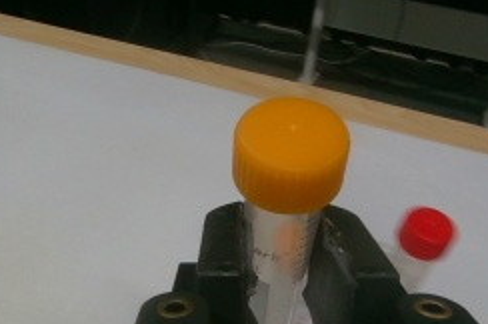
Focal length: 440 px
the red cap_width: 1.9 centimeters
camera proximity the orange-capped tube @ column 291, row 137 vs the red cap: the orange-capped tube
